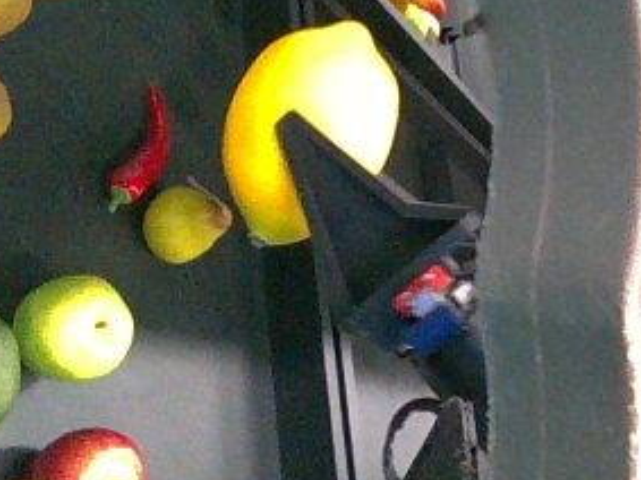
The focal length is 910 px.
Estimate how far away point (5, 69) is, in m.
0.69
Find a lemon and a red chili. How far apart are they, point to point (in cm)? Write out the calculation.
Lemon: pixel (184, 218), depth ≈ 80.0 cm
Red chili: pixel (146, 164), depth ≈ 80.4 cm
Difference across the image ≈ 6.0 cm
Depth difference = 80.4 - 80.0 = 0.4 cm
Total distance = sqrt(difference across the image^2 + depth difference^2) = sqrt(6.0^2 + 0.4^2) = 6.0 cm
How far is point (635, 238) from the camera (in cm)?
5.6
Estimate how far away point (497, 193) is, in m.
0.06
